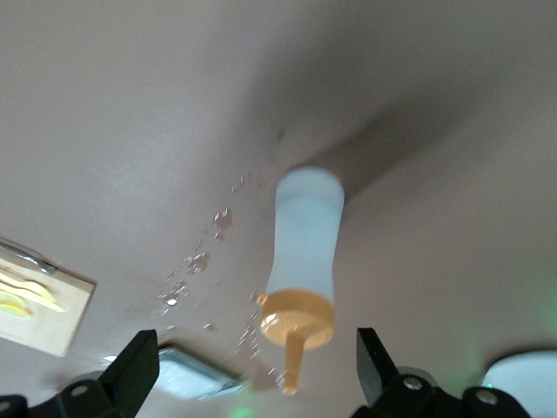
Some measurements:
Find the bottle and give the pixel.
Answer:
column 305, row 252
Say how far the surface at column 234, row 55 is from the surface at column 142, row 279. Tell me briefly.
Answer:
roughly 37.9 cm
